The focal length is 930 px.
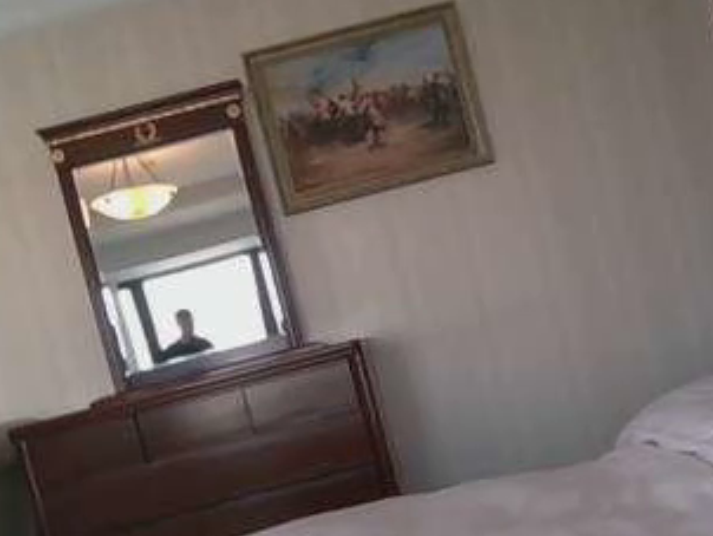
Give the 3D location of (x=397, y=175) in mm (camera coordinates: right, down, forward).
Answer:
(156, -328, 3419)

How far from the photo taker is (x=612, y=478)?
120.8cm

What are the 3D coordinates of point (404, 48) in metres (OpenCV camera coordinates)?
(0.182, -0.786, 3.445)

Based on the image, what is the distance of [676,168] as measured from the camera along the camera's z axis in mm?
3365

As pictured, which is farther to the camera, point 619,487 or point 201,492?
point 201,492

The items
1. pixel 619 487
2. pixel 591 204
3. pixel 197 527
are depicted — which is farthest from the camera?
pixel 591 204

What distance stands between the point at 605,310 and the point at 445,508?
223.0cm

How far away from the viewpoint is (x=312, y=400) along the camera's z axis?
292.6cm

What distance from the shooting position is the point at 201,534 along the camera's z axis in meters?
2.924

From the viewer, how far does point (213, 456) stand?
2.931 meters

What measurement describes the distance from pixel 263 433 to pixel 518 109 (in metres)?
1.492

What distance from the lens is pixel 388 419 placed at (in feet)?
11.046

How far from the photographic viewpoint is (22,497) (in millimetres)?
3106

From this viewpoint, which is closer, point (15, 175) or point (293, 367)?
point (293, 367)

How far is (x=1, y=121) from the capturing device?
3527 mm

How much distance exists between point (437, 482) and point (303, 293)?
0.849m

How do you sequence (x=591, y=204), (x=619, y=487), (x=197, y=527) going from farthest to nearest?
(x=591, y=204) > (x=197, y=527) > (x=619, y=487)

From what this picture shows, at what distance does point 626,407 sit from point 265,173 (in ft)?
5.152

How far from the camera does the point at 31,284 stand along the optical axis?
3.483m

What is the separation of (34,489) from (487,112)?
79.17 inches

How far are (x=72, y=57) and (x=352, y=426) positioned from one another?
170.9 cm

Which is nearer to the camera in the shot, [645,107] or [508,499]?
[508,499]

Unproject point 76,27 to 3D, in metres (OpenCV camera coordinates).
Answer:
(-0.989, -0.851, 3.532)
